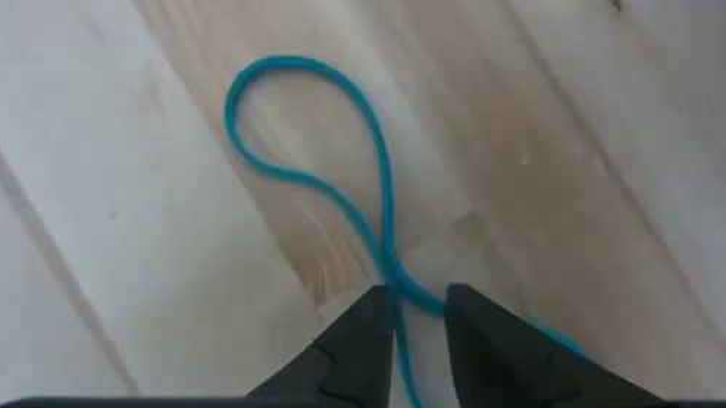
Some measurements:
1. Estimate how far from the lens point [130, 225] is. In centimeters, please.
About 10.4 centimeters from the camera.
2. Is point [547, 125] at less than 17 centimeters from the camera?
Yes.
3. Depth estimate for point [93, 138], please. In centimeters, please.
Somewhere near 10.5 centimeters.
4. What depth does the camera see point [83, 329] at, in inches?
Depth: 4.0 inches.
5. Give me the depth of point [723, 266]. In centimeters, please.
The depth is 11.0 centimeters.
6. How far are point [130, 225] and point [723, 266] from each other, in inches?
Roughly 5.4 inches.
